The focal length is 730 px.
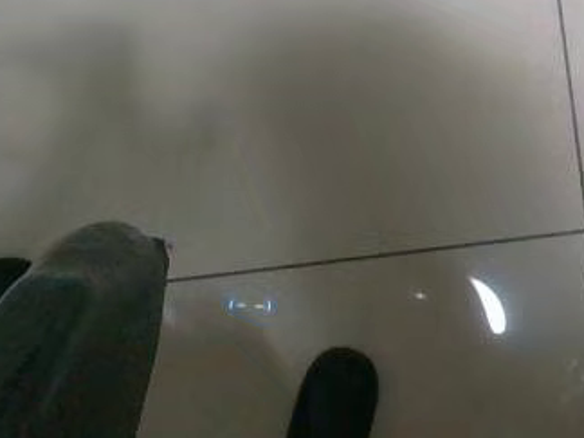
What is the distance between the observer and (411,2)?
0.648 m

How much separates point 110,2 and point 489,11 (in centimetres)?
34.4

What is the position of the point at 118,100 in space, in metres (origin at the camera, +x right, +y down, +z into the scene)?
(-0.157, -0.108, 0.659)

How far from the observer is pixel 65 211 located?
0.661 m

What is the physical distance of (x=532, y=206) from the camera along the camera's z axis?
64.6cm

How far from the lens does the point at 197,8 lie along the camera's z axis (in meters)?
0.655

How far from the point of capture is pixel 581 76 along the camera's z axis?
0.648m

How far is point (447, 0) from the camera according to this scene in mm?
647

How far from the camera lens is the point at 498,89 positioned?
646 millimetres

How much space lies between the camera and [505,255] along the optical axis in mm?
653

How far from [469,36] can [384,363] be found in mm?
307

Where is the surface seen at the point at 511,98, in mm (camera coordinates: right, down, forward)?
(199, -111, 646)

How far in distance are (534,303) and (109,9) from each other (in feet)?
1.542

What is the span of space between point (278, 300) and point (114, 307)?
1.902 ft

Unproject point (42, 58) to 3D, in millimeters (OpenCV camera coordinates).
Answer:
(-225, -146, 663)

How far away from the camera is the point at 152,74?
2.156ft

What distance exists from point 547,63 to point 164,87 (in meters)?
0.350

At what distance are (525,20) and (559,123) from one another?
0.100 metres
